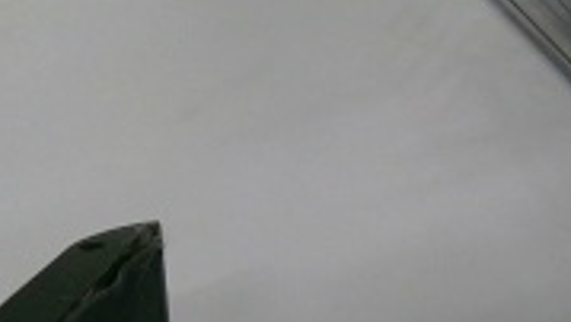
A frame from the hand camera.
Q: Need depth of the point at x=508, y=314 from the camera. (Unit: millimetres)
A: 122
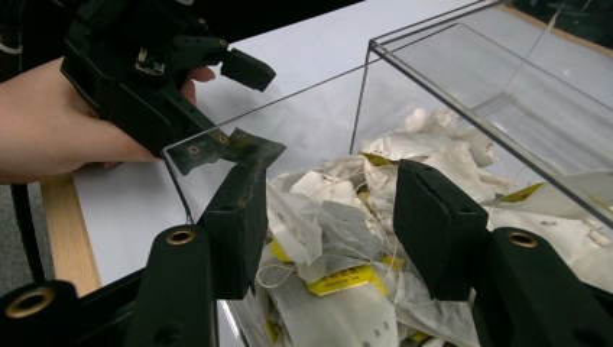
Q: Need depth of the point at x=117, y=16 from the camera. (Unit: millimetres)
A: 151
